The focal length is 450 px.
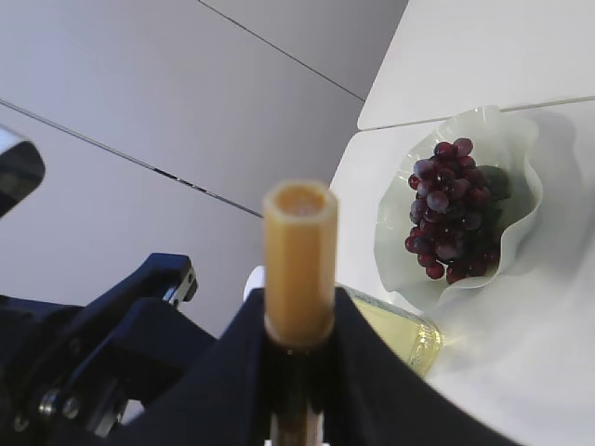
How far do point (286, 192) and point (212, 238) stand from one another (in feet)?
3.61

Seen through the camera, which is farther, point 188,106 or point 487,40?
point 188,106

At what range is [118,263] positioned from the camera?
3.553ft

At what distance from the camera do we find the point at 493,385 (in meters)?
0.40

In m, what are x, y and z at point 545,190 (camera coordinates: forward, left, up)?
(0.437, -0.234, 0.014)

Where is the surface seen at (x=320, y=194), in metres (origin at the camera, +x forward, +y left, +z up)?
(0.083, -0.004, 0.002)

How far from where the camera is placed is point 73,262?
1.05 meters

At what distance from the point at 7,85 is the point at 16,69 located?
0.128 feet

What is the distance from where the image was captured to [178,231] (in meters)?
1.12

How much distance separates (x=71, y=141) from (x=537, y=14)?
918mm

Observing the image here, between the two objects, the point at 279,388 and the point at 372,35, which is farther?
the point at 372,35

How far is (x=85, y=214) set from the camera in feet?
3.42

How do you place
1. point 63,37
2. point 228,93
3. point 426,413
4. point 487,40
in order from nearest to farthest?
point 426,413, point 487,40, point 63,37, point 228,93

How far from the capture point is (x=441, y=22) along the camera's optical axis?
753 millimetres

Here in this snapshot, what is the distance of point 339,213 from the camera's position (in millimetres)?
786

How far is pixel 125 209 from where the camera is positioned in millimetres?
1073

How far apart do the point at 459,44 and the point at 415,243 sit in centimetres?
36.8
